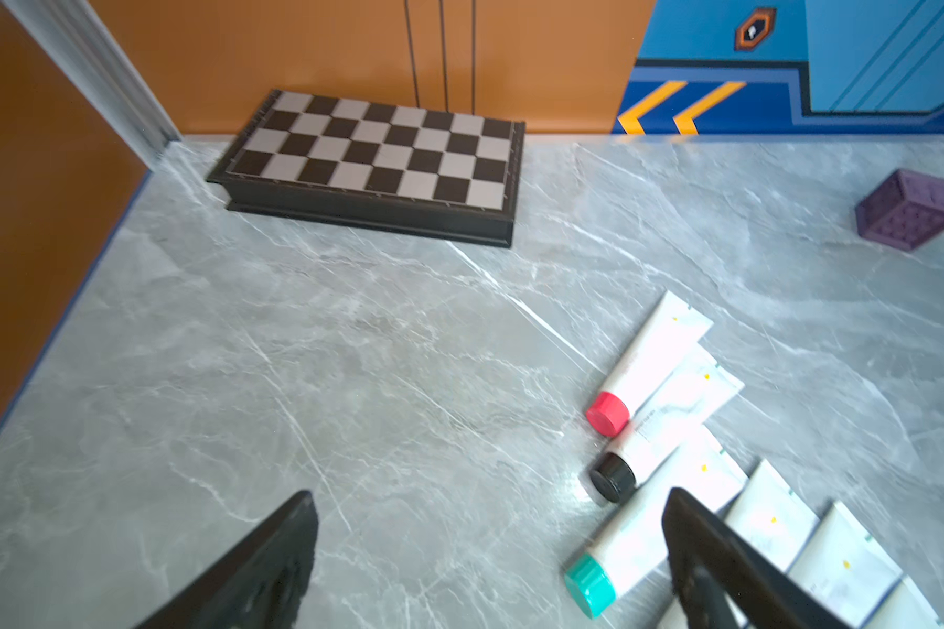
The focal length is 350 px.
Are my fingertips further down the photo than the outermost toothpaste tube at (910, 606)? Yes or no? no
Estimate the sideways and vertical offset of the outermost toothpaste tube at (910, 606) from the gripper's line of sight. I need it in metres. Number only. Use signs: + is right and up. [0.289, -0.194]
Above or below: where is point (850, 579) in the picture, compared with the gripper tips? below
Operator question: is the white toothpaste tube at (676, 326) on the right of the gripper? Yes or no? yes
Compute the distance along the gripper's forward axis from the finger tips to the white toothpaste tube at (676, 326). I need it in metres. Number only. 0.228
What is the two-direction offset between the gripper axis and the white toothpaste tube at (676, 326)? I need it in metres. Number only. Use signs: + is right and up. [0.172, -0.075]
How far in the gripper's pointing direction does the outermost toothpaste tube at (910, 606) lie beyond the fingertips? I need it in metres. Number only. 0.068
